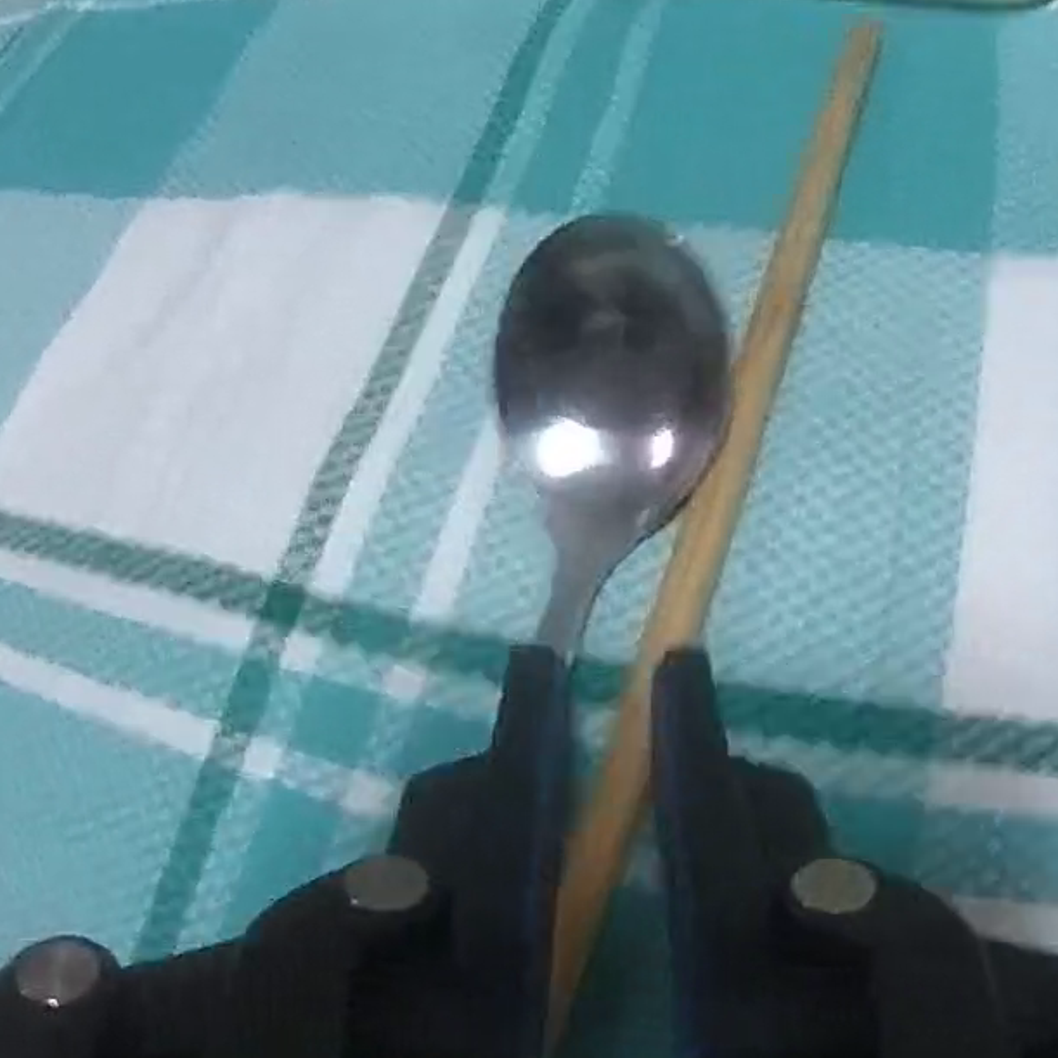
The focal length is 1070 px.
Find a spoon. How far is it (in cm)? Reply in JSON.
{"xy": [615, 326], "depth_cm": 13.6}
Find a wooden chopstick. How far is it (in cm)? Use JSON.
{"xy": [615, 811], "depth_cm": 12.1}
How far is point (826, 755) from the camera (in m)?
0.122
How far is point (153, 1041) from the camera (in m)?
0.066
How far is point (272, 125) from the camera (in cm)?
21.1
